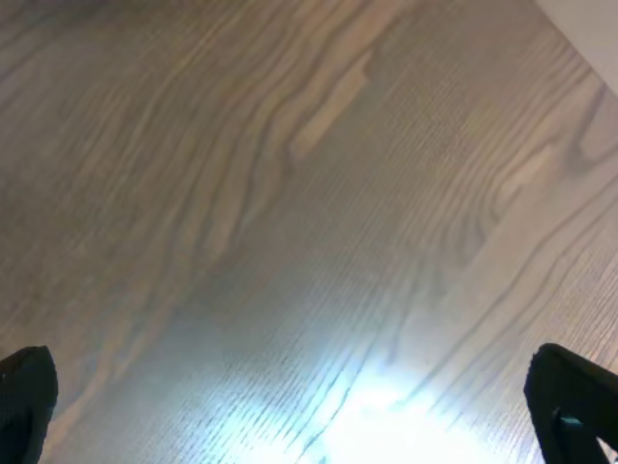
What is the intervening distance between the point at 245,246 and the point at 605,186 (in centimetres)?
36.8

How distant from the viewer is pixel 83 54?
312 millimetres

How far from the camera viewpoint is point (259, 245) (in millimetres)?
347

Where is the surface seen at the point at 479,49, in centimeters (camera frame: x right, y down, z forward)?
(15.9, -17.0, 39.0)

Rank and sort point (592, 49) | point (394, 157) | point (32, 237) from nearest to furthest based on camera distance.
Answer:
point (32, 237) → point (394, 157) → point (592, 49)

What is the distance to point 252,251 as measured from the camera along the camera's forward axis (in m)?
0.346

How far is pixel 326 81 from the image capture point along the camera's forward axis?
14.06 inches

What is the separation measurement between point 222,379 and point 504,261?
28.1cm

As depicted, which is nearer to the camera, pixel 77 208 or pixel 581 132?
pixel 77 208

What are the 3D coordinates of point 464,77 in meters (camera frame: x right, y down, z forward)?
(0.143, -0.142, 0.388)

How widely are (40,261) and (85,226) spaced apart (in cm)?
4.1

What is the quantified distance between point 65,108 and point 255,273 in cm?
19.4

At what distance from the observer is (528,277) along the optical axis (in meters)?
0.409

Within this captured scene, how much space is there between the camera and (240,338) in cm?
34.5

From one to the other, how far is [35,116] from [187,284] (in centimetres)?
17.0

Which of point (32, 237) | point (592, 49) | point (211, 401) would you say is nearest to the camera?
point (32, 237)

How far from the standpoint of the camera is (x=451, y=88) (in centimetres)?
38.5

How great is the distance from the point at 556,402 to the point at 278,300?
0.281 meters

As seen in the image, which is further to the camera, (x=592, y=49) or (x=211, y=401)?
(x=592, y=49)

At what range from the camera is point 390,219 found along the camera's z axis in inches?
14.73

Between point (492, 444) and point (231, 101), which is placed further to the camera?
point (492, 444)

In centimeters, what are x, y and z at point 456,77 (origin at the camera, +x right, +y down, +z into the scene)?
(13.6, -14.2, 38.6)

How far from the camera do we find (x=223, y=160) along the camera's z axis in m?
0.338
